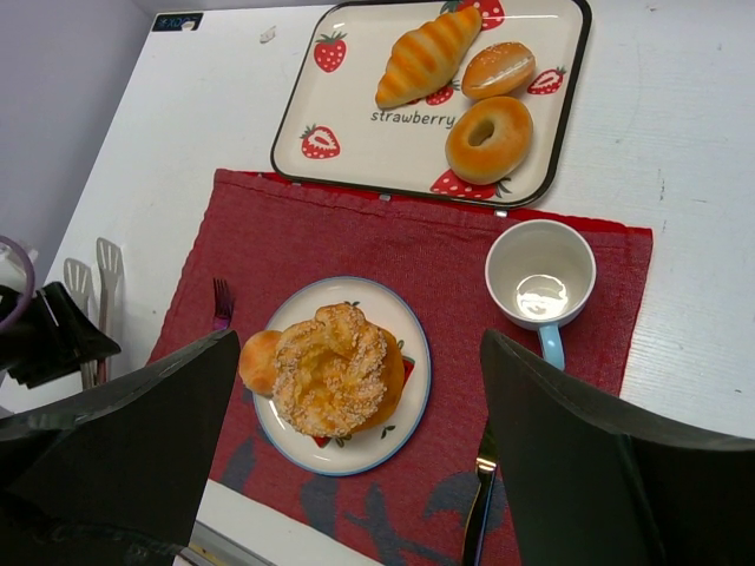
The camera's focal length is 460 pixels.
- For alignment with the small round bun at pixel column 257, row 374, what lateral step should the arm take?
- 120 millimetres to the left
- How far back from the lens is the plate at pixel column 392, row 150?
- 553 millimetres
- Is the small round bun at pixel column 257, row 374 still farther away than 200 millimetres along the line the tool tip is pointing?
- no
